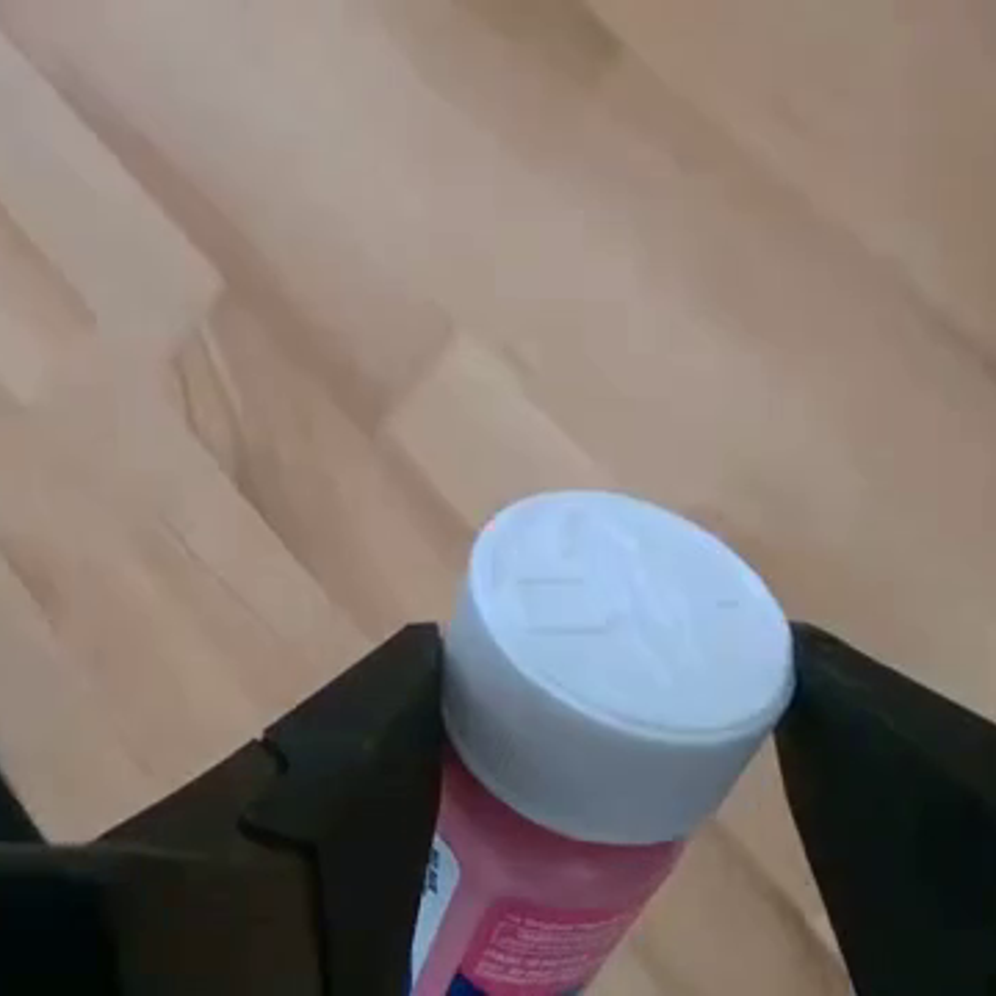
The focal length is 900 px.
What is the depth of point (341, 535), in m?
0.29
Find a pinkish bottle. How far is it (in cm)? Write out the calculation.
Location: (610, 695)
Edges: (447, 736), (744, 769)
Size in the image = sqrt((744 - 447)^2 + (769 - 736)^2) = 299 px
Real size: about 3.1 cm
Distance from the camera = focal length * real size / size in the image = 900 * 3.1 / 299 = 9.3 cm
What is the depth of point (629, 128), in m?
0.26
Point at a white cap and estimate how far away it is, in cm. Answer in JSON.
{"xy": [623, 637], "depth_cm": 9.3}
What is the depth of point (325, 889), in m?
0.06
